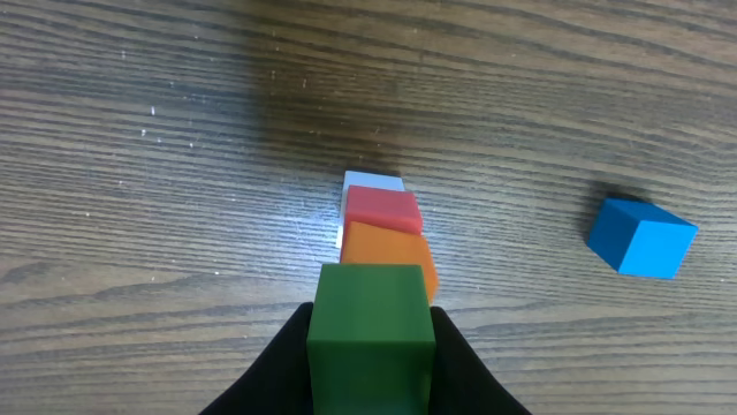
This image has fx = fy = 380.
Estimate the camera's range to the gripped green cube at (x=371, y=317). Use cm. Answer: about 7.9 centimetres
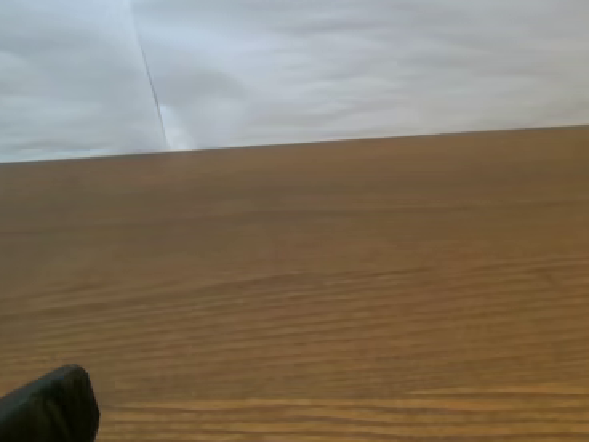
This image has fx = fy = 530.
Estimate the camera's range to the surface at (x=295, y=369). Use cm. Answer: about 33.2 centimetres
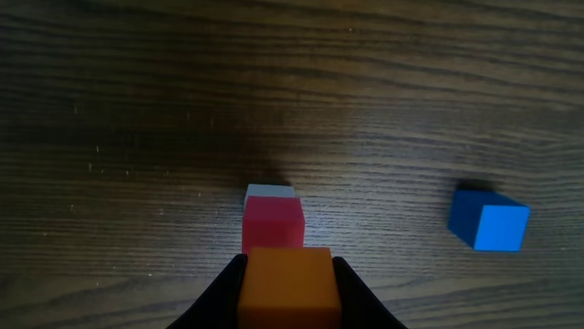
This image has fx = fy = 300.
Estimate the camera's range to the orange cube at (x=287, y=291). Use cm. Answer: about 7.7 centimetres
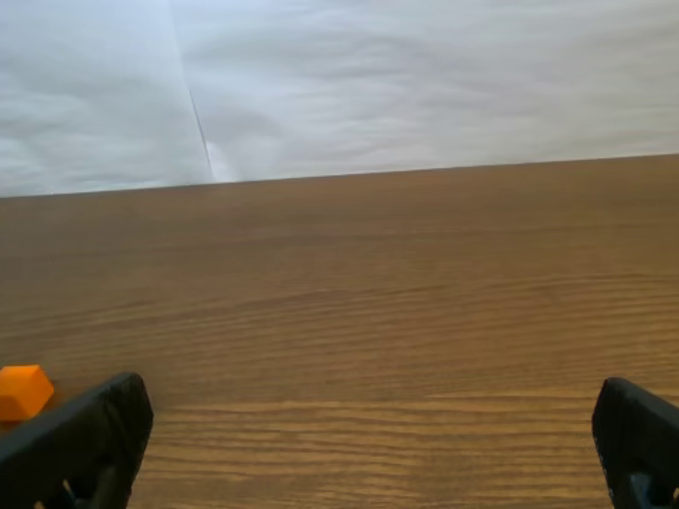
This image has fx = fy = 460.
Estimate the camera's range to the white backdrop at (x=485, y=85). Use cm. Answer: about 56.4 centimetres
